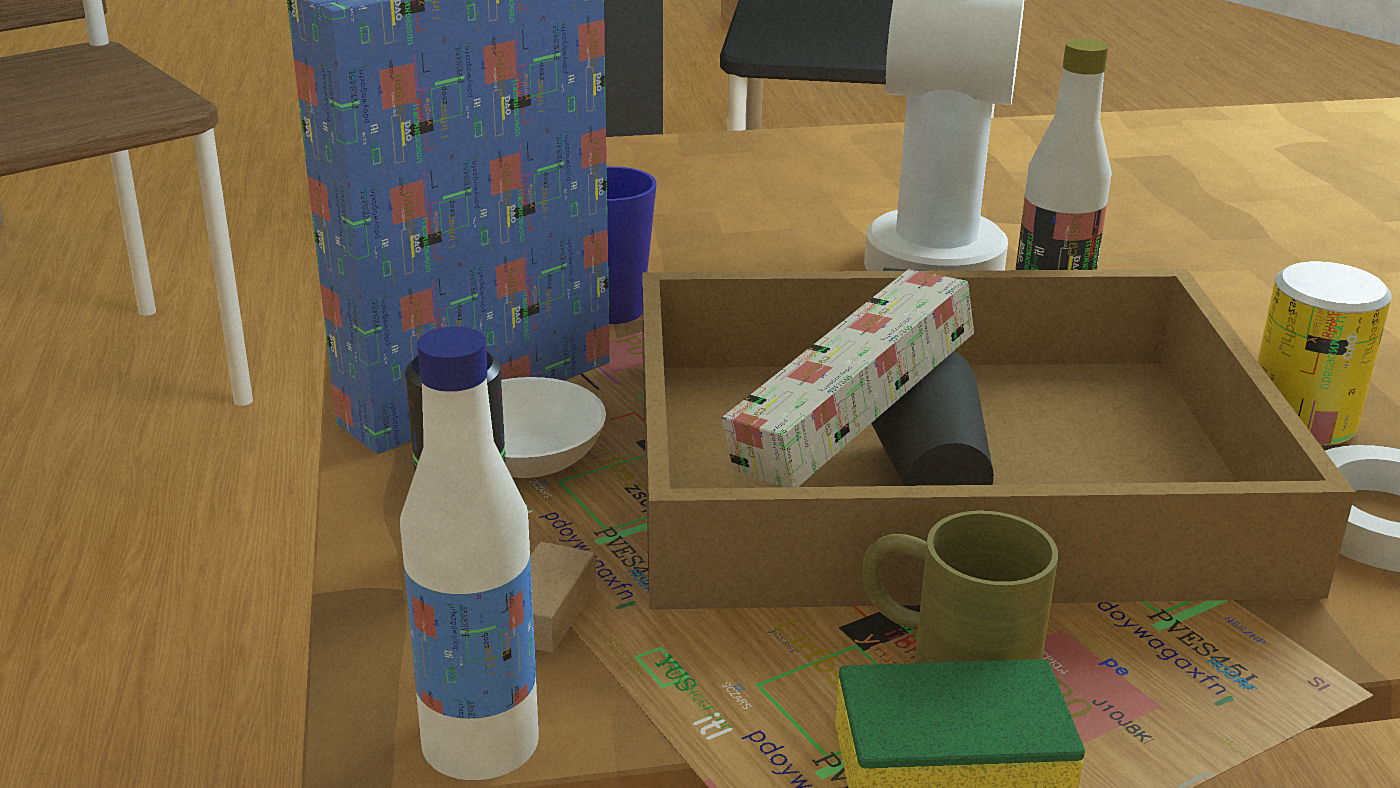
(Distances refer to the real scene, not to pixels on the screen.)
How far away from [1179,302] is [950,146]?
22.2 cm

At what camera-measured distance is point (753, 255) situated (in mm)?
1333

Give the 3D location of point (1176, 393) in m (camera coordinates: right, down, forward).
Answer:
(0.345, 0.000, 1.123)

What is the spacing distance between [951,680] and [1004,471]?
0.889ft

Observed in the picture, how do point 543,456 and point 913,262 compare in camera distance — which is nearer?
point 543,456

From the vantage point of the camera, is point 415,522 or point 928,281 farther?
point 928,281

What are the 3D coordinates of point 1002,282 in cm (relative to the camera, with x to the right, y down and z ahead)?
(21.9, -8.1, 112.4)

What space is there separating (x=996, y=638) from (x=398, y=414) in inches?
17.40

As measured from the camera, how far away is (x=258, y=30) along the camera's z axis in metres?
4.037

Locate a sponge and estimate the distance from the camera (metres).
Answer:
(956, 726), 0.754 metres

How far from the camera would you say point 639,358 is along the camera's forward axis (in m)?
1.165

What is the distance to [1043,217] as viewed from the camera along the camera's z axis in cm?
113.6

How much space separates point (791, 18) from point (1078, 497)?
1813 mm

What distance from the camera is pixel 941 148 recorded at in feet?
4.016

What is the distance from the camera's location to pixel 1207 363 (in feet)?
3.506

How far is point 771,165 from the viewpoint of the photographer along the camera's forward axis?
152.1cm

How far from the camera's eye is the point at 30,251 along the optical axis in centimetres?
281.2

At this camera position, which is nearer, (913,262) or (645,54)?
(913,262)

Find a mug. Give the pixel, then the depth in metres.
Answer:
(969, 603), 0.794 metres
